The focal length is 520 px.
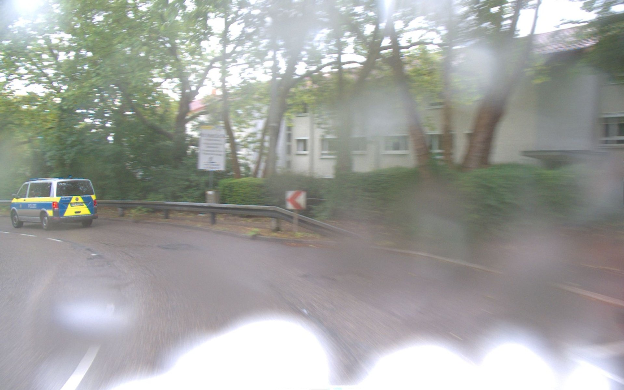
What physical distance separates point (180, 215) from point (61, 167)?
10876 mm

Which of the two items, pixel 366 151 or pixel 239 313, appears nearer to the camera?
pixel 239 313

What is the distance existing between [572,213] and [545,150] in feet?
35.8

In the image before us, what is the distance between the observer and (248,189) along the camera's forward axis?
21.1m

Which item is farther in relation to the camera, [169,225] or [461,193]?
[169,225]

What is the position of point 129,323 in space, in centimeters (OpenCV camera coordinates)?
(-228, 152, 637)

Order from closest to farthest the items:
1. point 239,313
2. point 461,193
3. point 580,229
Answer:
point 239,313 → point 461,193 → point 580,229

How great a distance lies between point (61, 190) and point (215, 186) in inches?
265

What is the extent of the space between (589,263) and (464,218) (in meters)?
2.87

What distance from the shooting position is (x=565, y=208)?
12.3m

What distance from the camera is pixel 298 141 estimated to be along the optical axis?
38786 mm

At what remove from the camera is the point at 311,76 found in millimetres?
26648

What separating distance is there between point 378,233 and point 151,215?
595 inches

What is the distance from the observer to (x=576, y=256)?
1010 cm

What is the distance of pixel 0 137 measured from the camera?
3425 cm

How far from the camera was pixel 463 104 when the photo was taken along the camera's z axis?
23.0 meters

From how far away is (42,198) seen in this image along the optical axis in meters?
21.2

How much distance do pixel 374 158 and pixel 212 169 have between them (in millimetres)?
11911

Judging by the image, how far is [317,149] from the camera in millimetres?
36855

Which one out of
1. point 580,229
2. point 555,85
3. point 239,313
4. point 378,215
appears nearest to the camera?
point 239,313

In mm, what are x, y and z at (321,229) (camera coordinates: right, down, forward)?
(132, 975, 14141)

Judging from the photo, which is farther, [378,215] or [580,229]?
[378,215]

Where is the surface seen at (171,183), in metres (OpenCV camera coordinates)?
(-7.18, -0.41, 25.84)
